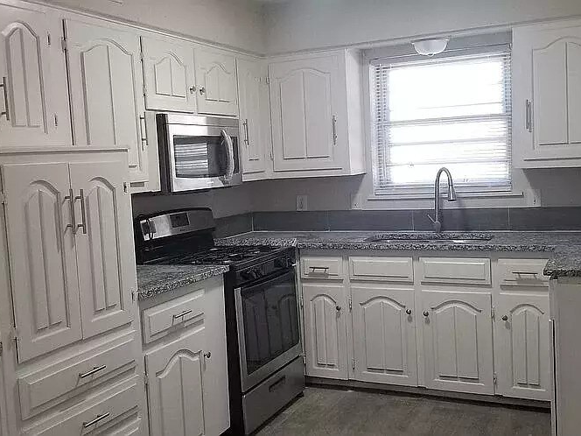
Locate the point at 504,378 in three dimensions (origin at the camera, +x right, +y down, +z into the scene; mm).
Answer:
(1171, 879, 3952)

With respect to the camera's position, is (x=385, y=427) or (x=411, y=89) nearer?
(x=385, y=427)

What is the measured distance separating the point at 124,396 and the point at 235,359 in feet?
2.82

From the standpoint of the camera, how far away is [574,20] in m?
3.90

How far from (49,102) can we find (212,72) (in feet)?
4.29

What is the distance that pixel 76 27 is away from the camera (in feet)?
10.2

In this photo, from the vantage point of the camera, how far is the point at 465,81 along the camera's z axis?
14.7 ft

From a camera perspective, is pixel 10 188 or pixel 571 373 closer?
pixel 10 188

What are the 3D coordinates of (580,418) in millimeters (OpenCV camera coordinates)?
(1165, 806, 2903)

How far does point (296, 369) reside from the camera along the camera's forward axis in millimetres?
4239

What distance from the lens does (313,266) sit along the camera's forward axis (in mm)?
4318

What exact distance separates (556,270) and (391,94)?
2.11 m

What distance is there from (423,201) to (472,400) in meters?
1.27

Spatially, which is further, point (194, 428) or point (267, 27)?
point (267, 27)

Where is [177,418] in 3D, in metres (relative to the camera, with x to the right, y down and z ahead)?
(-0.50, 0.89, 3.20)

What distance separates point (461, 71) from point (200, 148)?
1.74 meters

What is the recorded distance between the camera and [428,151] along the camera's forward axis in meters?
4.64

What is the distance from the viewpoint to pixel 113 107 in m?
3.32

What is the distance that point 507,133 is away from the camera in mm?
4427

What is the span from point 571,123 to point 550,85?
0.24 metres

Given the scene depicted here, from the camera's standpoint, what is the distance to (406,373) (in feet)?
13.7

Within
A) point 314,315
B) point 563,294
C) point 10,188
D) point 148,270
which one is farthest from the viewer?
point 314,315

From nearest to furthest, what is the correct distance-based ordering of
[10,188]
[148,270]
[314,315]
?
1. [10,188]
2. [148,270]
3. [314,315]
